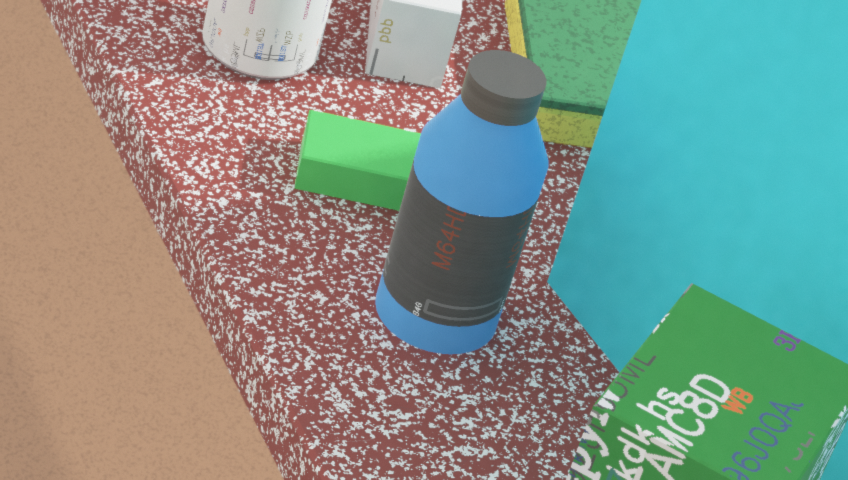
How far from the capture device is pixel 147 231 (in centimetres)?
225.3

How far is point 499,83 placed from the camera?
0.885 metres

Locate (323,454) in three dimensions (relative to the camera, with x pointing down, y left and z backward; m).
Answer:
(0.080, 0.037, -0.888)

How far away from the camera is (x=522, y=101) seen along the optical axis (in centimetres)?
88.2

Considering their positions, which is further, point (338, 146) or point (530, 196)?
point (338, 146)

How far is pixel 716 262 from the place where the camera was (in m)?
0.895

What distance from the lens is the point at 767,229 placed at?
0.866 meters

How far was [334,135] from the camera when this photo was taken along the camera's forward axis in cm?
101.0

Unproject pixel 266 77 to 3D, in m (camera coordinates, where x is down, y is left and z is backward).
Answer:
(-0.072, 0.070, -1.056)

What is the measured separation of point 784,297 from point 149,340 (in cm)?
133.0

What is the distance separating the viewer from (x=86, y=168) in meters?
2.304

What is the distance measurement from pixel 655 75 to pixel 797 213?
9.0 centimetres

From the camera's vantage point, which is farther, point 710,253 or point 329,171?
point 329,171

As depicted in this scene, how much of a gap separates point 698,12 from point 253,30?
23.9 centimetres

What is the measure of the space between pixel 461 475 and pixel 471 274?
79 millimetres

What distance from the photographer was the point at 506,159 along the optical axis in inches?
35.16

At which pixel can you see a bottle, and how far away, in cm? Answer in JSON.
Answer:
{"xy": [466, 209], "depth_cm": 90.1}

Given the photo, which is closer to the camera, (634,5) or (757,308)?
(757,308)
